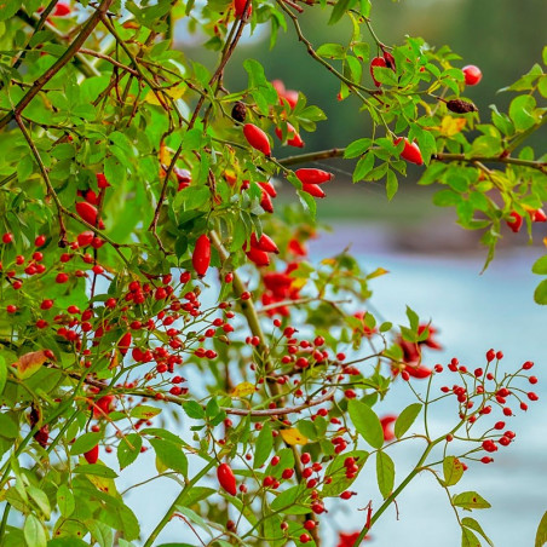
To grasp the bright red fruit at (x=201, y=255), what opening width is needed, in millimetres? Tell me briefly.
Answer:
Around 8mm across.
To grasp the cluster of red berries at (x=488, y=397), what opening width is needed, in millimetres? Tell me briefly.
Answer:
Around 50mm across.
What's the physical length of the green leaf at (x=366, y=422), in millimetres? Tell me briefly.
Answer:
It measures roughly 29mm.
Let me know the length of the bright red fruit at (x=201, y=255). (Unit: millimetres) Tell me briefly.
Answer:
About 21mm, I think.
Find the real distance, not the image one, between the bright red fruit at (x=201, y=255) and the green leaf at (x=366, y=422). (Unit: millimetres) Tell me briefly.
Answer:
Estimated: 126mm.
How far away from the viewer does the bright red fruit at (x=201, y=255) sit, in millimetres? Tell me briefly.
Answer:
Estimated at 745mm.
